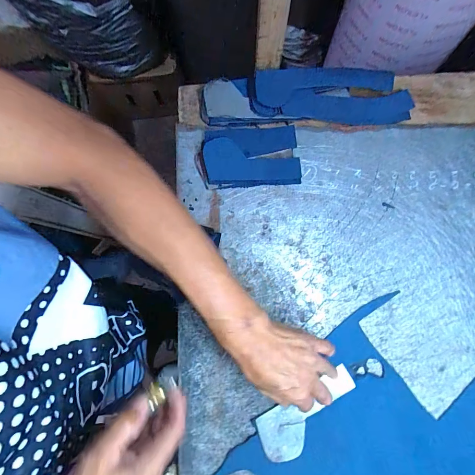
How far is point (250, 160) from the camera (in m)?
0.457
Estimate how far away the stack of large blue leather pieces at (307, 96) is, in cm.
47.2
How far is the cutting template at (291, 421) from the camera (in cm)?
40.4
